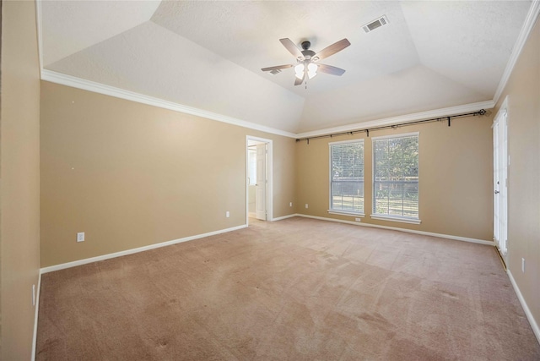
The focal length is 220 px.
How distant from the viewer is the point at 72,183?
9.89 feet

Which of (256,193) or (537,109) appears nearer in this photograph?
(537,109)

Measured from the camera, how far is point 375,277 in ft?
8.82

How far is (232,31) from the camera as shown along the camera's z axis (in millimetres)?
2893

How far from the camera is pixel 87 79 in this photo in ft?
10.2

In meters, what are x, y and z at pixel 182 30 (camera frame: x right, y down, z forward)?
(-1.17, -2.02, 2.90)

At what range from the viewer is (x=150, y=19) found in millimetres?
2719

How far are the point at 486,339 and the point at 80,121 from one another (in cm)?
505

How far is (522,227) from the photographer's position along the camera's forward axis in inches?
83.8

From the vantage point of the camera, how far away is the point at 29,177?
1684mm

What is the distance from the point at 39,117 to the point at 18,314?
270 centimetres

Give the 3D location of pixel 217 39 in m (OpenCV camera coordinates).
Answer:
(-0.75, -2.00, 3.07)

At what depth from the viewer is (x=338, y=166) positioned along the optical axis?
19.8 feet

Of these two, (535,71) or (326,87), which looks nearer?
(535,71)

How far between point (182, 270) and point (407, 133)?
17.0 ft

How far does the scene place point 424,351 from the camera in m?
1.56

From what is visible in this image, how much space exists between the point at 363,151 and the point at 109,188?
212 inches

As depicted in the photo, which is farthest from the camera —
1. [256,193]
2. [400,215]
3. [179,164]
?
[256,193]

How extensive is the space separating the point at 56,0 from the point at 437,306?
4.78 metres

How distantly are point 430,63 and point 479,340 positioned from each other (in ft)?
12.5

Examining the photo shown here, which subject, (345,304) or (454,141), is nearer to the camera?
(345,304)

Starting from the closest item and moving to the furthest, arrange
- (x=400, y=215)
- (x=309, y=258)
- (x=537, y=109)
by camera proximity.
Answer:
(x=537, y=109) → (x=309, y=258) → (x=400, y=215)

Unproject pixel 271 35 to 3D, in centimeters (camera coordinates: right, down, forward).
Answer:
(2, -198, 297)
